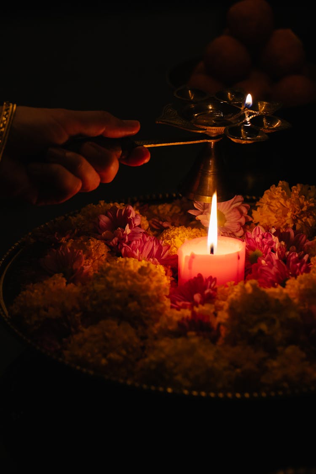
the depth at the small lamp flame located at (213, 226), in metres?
The depth is 0.671 metres.
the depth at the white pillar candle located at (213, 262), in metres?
The depth is 0.655 metres.
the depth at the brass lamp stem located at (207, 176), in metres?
The depth is 0.692 metres.
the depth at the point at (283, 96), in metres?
The depth is 0.902 metres.
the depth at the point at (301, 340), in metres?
The depth is 0.575 metres.
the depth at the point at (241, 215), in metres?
The depth is 0.729 metres.
